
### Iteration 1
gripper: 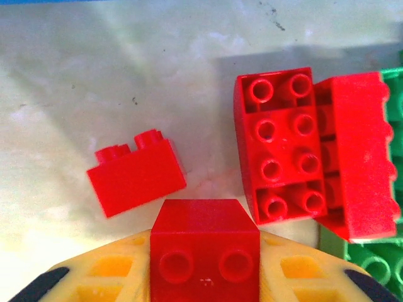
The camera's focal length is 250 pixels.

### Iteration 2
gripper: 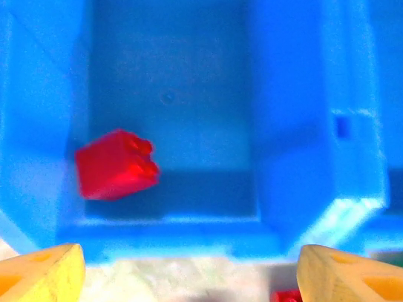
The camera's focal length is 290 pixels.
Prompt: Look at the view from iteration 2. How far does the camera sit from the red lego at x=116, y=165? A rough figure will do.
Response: 17 centimeters.

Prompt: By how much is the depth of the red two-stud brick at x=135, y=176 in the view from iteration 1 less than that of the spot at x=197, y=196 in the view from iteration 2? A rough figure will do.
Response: 13 centimeters.

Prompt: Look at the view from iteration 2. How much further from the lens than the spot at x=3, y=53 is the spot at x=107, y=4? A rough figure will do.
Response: 12 centimeters.

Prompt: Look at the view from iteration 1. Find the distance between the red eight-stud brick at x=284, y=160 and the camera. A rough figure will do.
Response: 10 centimeters.

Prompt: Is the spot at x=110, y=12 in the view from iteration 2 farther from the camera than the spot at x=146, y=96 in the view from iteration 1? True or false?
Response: True.

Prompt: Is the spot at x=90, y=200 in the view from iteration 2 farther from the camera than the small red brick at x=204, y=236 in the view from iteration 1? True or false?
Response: True.

